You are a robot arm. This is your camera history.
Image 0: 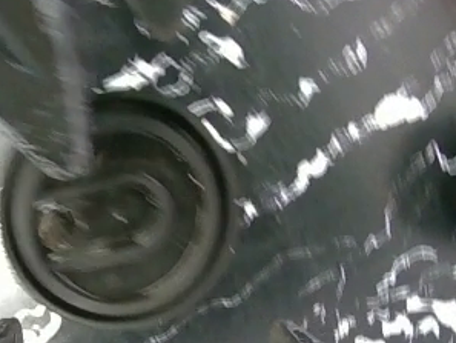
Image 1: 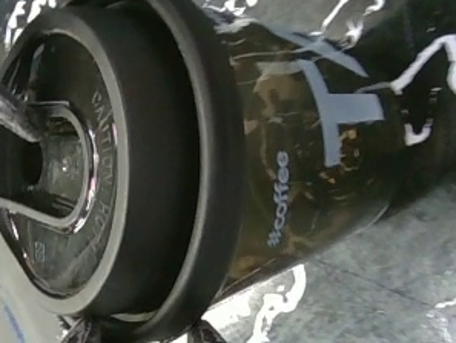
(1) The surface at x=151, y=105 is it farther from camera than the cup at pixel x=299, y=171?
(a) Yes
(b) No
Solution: (b) No
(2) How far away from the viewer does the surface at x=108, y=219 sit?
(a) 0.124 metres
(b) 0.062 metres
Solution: (a) 0.124 metres
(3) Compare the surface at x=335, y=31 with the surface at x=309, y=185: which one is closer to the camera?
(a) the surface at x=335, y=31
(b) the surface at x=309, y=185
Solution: (b) the surface at x=309, y=185
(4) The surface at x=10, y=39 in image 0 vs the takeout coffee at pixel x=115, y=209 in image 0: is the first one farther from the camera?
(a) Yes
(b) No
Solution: (b) No
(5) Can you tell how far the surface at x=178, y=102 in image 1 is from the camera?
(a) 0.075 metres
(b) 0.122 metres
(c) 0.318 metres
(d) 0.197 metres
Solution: (b) 0.122 metres
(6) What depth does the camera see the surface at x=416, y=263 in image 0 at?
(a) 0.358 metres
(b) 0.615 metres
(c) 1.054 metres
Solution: (a) 0.358 metres
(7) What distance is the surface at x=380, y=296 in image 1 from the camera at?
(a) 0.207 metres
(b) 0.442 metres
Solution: (a) 0.207 metres
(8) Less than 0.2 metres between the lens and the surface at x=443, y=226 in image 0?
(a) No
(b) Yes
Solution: (a) No
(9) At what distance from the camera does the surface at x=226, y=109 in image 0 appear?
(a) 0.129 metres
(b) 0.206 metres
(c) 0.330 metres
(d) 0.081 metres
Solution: (c) 0.330 metres
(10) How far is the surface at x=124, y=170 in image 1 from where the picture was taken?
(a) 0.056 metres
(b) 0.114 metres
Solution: (b) 0.114 metres
